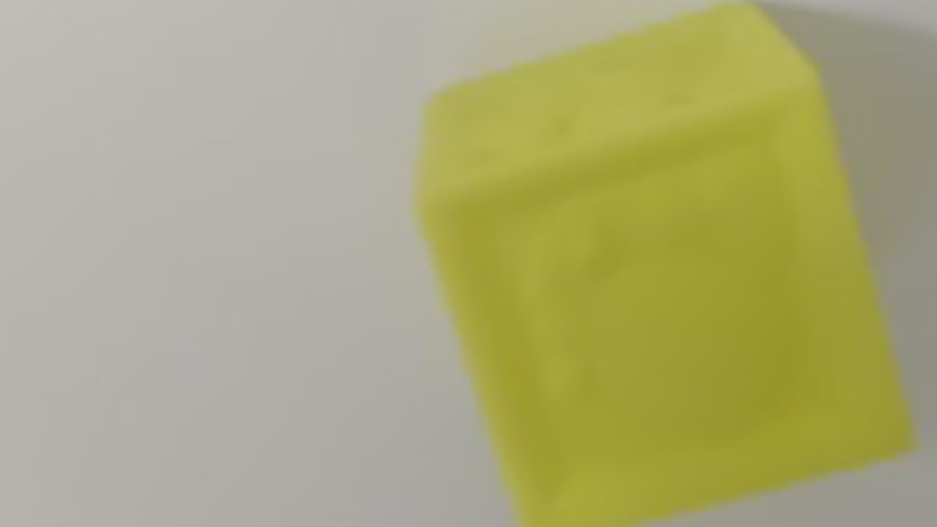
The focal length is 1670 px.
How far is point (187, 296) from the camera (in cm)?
26.9
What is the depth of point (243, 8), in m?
0.26
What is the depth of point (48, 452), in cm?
27.6
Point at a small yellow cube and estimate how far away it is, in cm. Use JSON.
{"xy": [637, 203], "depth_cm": 21.8}
